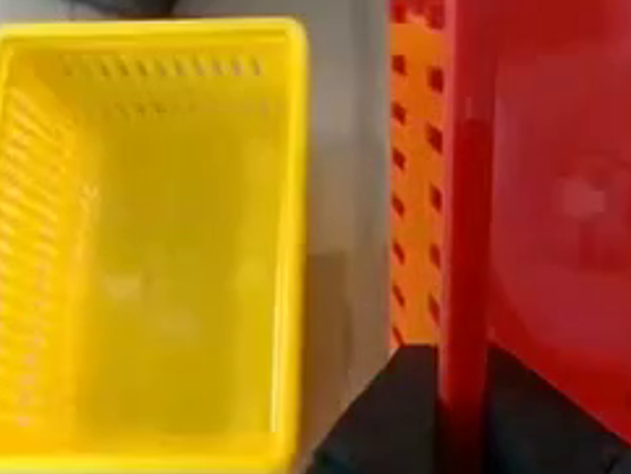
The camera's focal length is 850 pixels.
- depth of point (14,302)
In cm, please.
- Approximately 31.3 cm.
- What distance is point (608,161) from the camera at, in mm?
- Approximately 179 mm.
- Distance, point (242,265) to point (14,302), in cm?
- Approximately 8.5 cm.
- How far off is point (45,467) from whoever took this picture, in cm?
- Approximately 26.4 cm.
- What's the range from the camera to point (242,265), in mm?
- Approximately 343 mm.
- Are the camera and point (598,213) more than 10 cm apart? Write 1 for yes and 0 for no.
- 1
